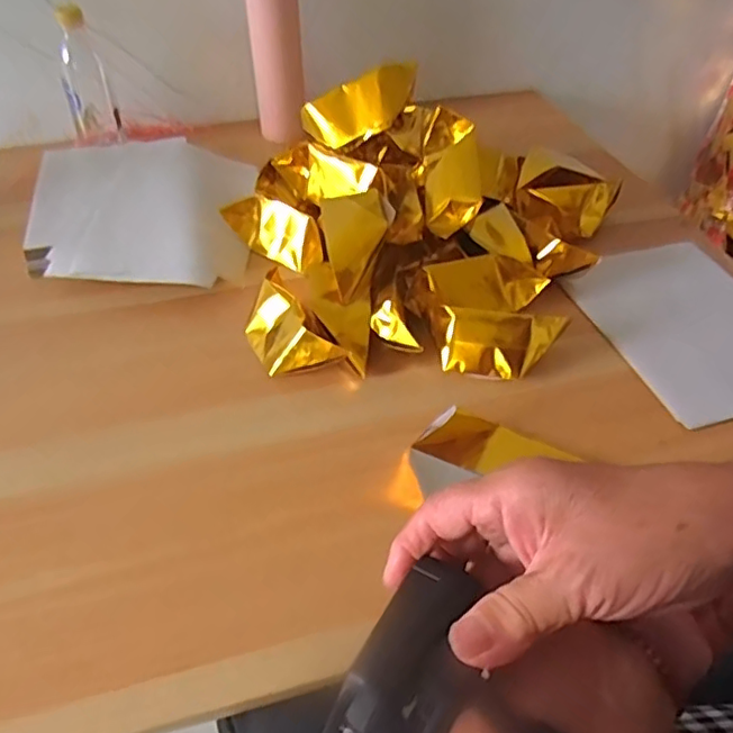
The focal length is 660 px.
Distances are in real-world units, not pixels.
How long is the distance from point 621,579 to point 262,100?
762mm

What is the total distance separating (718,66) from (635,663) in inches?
43.37

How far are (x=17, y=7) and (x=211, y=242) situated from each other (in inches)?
14.48

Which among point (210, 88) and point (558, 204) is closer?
point (558, 204)

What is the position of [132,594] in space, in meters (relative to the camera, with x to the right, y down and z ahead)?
(-0.149, 0.145, 0.418)

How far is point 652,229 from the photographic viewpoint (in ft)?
2.385

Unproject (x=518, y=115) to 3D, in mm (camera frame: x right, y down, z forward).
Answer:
(210, -346, 907)

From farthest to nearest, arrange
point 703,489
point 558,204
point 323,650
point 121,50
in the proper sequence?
point 121,50, point 558,204, point 323,650, point 703,489

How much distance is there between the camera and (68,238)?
650 millimetres

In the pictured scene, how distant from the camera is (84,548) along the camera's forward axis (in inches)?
17.32

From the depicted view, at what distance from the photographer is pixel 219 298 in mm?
615

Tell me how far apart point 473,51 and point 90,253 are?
2.138ft

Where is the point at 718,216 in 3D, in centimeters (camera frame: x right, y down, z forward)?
(54.6, -23.3, 102.1)

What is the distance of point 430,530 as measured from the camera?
11.16 inches

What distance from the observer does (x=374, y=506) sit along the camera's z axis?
1.553 ft

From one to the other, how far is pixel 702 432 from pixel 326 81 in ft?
2.243

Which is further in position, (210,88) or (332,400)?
(210,88)

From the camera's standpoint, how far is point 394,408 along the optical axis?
21.15 inches

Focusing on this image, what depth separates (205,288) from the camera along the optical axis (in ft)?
2.007

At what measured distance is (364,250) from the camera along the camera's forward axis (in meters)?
0.561

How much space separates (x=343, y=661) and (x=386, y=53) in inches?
32.39

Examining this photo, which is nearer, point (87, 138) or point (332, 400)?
point (332, 400)

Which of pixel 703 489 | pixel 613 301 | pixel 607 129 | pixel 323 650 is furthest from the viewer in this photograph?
pixel 607 129
